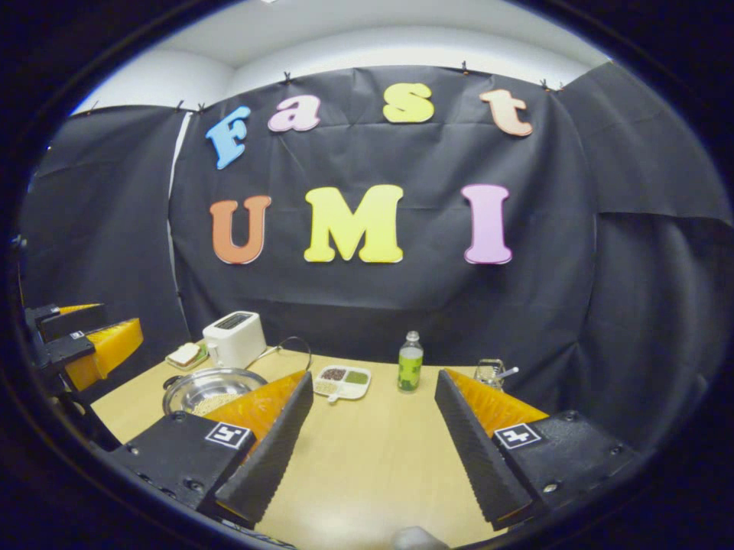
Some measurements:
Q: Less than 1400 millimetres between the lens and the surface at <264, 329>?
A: yes
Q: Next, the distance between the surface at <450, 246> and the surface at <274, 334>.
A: 811 millimetres
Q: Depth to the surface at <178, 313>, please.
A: 929 millimetres
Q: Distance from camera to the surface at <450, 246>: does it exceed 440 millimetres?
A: yes
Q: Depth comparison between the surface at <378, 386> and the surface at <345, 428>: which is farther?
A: the surface at <378, 386>
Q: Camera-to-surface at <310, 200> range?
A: 877 millimetres
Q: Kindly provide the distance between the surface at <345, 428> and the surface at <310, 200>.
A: 850 millimetres
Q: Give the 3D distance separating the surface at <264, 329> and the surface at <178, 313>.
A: 489 millimetres
